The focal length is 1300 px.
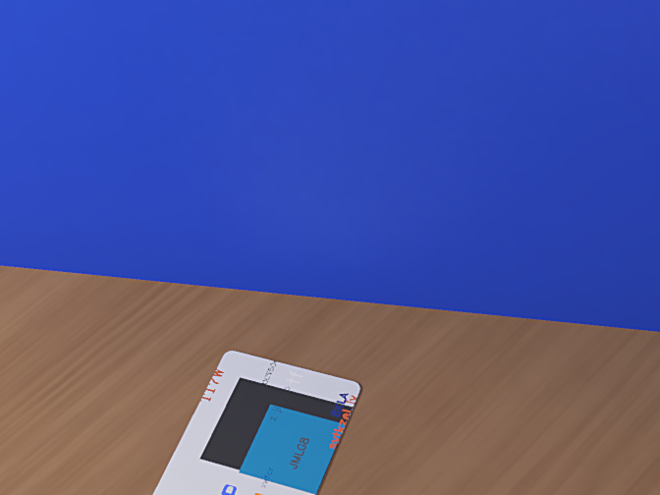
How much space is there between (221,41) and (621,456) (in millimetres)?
192

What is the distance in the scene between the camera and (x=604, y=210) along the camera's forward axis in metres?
0.428

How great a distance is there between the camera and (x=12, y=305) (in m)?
0.511

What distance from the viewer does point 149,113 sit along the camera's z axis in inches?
17.19

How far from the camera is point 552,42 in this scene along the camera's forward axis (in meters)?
0.378

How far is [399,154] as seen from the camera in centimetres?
42.7

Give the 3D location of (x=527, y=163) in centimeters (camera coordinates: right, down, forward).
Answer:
(6.3, -2.7, 41.8)

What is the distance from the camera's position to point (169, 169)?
0.457 m

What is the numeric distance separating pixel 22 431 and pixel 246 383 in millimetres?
83

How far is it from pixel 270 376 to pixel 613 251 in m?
0.131

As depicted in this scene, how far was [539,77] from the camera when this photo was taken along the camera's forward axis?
38.9 cm

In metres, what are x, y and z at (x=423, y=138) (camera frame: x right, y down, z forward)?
(0.030, -0.035, 0.419)

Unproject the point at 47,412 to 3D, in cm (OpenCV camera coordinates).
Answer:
(-10.3, 6.1, 47.7)

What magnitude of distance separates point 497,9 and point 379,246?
0.119 m

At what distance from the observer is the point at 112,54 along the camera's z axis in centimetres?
41.9

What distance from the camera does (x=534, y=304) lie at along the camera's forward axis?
0.474 metres

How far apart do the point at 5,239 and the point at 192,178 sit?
0.319 feet
